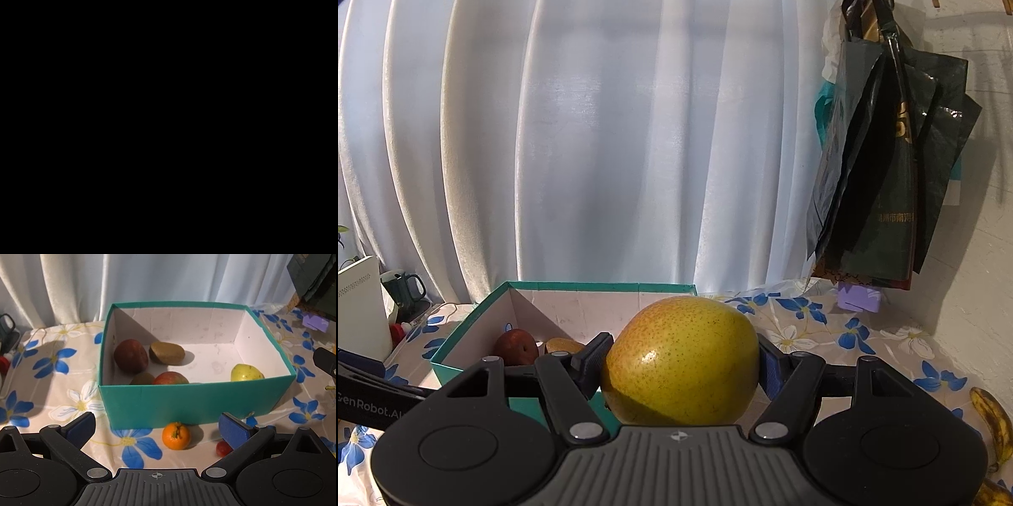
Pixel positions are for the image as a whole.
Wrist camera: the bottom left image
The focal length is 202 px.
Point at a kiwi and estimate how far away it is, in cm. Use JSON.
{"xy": [167, 353], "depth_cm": 38.0}
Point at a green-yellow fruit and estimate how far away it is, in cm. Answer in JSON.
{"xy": [246, 372], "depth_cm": 32.0}
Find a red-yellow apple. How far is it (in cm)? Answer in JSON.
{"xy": [170, 378], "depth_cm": 28.5}
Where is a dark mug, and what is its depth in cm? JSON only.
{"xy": [1, 324], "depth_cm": 41.2}
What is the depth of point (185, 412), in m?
0.275
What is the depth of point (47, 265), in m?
0.352
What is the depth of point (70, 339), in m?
0.456
